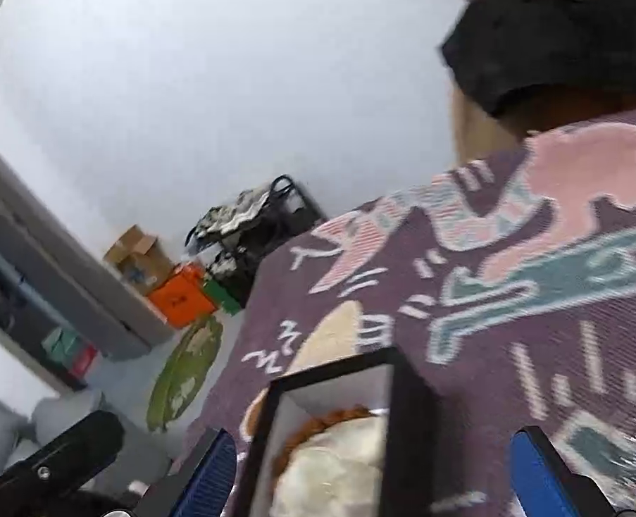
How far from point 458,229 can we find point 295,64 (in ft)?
4.722

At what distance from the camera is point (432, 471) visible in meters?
0.227

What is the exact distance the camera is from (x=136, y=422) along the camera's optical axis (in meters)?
2.210

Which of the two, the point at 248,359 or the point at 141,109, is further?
the point at 141,109

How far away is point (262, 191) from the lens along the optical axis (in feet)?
6.299

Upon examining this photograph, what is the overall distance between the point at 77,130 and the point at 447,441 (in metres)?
2.454

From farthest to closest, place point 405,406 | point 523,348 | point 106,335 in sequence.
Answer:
point 106,335 → point 523,348 → point 405,406

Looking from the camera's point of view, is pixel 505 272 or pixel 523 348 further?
pixel 505 272

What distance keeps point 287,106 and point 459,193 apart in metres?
1.464

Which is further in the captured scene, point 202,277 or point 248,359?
point 202,277

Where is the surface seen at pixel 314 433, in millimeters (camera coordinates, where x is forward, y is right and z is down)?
(275, -4, 117)

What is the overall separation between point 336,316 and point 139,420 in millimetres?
2251

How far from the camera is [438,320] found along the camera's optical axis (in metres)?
0.322

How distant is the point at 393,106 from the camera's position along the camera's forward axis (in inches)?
63.73

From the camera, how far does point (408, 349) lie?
12.61 inches

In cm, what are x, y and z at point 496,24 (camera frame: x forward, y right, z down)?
(50.3, 23.2, -33.5)

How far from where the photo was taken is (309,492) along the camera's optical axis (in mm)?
211

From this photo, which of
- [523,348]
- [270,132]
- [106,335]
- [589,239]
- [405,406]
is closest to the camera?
[405,406]

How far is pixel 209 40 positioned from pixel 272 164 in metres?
0.640

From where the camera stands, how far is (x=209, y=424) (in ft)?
1.294

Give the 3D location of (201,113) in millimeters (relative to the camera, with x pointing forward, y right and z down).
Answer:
(1847, -536, -665)

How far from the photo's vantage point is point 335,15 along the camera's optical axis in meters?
1.439

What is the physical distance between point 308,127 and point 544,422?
5.596 ft
